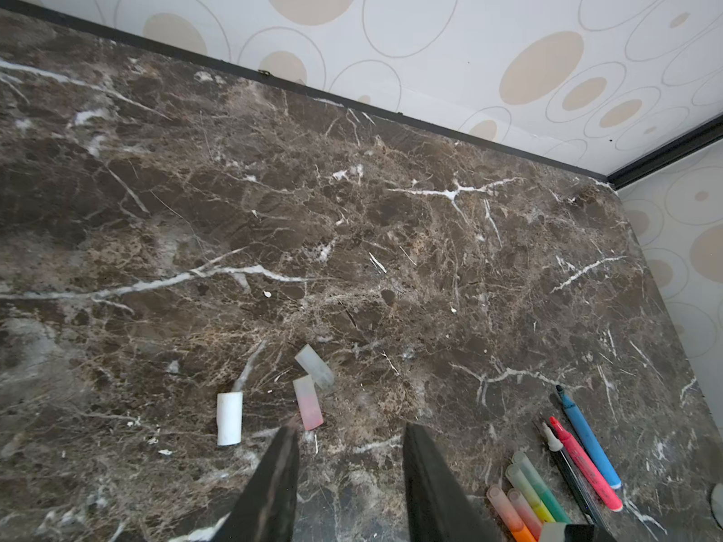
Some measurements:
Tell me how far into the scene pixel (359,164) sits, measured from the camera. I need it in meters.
0.350
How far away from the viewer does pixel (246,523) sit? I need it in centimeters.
6.0
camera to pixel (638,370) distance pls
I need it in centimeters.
48.4
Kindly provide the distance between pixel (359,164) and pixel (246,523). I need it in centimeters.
33.3
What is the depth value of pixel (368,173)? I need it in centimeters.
35.2
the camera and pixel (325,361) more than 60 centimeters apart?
No.
